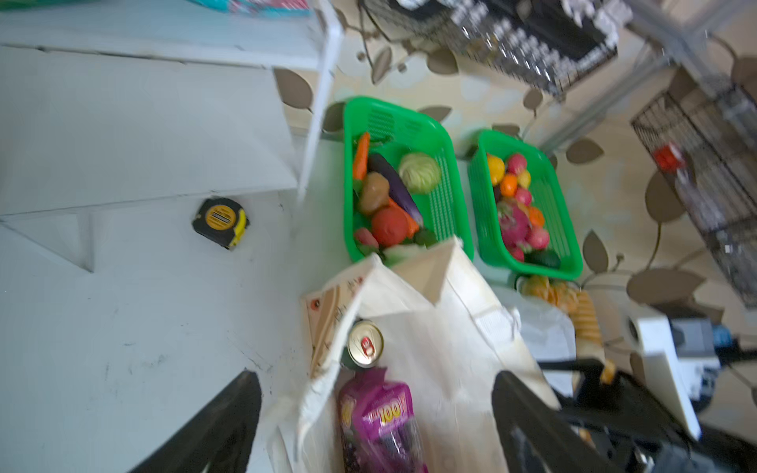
Q: Reading the photo as a north-up map, which of the purple pouch or the tape measure would you reach first when walking in from its southern edge?
A: the purple pouch
Q: Numbering them 1 and 2 from the left in this photo, which gets number 1, the purple pouch or the tape measure?
A: the tape measure
Q: To bring the purple pouch toward the tape measure, should the gripper drag it rightward in the image?
A: no
